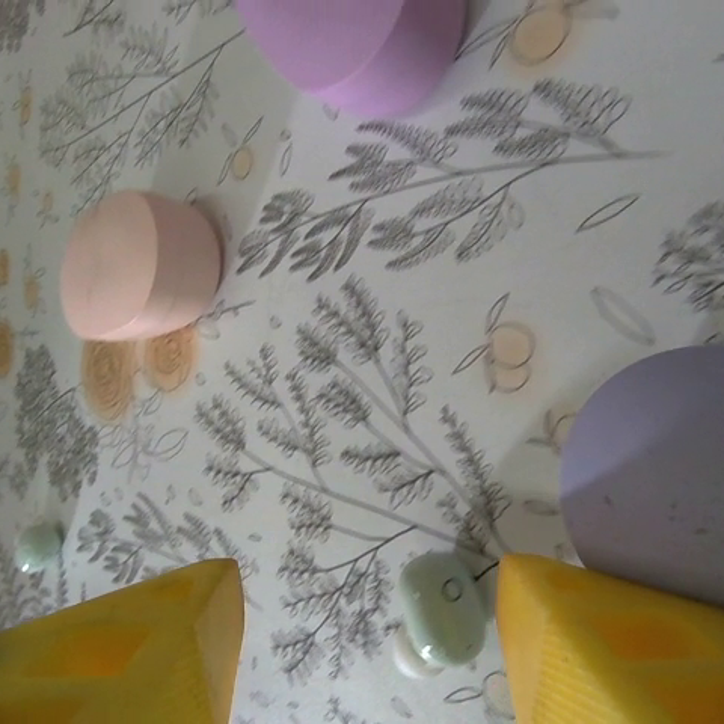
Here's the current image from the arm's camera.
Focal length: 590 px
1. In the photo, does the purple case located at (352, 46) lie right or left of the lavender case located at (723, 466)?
left
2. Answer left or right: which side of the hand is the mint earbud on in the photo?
right
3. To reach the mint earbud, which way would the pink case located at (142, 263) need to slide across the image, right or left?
right
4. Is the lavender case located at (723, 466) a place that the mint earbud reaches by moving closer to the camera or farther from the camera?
closer
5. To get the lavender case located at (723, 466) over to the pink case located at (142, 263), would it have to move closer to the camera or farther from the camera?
farther
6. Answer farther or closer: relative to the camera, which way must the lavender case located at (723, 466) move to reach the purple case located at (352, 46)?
farther
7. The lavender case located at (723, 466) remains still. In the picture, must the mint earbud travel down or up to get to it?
up
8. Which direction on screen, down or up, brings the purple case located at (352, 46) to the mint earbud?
down
